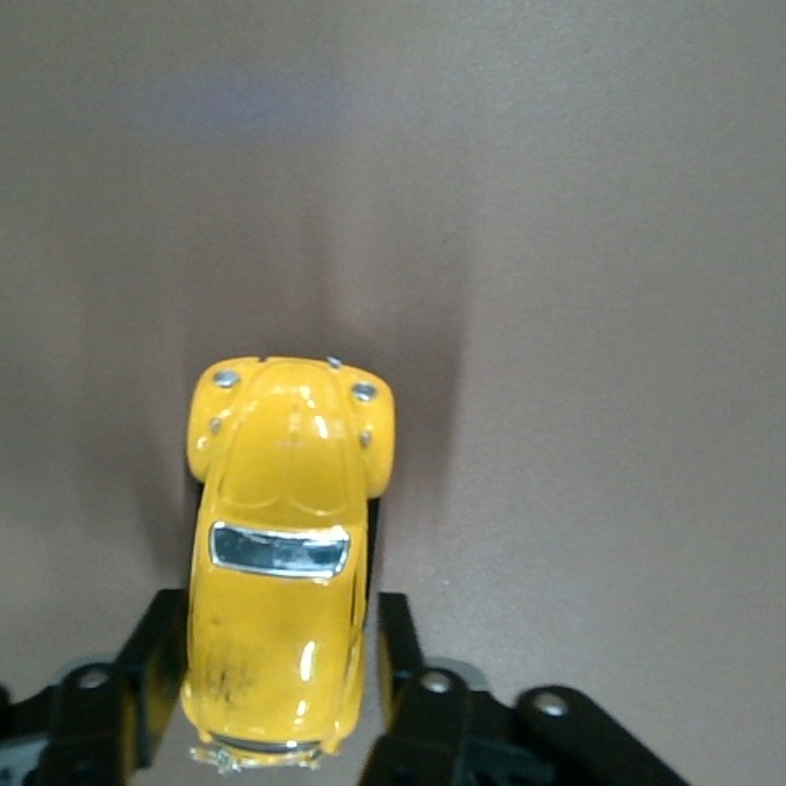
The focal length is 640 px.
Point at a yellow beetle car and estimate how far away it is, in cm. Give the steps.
Pixel: (282, 567)
Opposite edges: (193, 562), (370, 566)
Span in the image = √((370 − 193)² + (566 − 562)²) = 177 px
Real span ≈ 3.7 cm
Distance = focal length × real span ÷ span in the image = 640 × 3.7 ÷ 177 = 13.4 cm
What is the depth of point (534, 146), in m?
0.142
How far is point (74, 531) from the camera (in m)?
0.163
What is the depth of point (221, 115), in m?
0.141
